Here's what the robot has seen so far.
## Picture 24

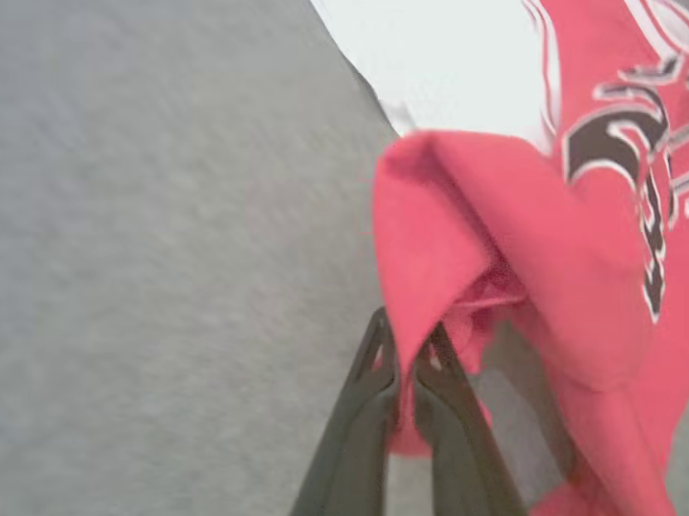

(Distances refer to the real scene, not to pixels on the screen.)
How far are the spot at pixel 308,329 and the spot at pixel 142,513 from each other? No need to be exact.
About 8 centimetres
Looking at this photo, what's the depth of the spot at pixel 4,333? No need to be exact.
About 13 centimetres
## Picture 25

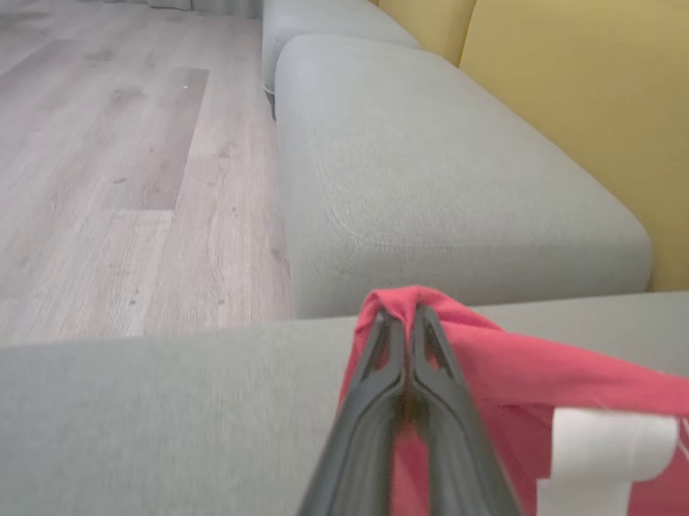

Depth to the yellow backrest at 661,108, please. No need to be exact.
About 66 centimetres
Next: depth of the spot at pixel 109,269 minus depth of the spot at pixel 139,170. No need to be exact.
About -34 centimetres
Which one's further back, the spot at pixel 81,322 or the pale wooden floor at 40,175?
The pale wooden floor at 40,175
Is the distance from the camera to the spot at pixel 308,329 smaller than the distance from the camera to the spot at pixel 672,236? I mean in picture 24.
Yes
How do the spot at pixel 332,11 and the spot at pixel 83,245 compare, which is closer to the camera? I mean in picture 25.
The spot at pixel 83,245
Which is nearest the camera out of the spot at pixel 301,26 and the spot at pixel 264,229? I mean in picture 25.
The spot at pixel 264,229
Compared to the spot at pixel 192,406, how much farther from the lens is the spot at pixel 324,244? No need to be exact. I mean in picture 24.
About 2 centimetres
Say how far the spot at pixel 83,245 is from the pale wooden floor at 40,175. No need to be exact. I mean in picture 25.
About 36 centimetres
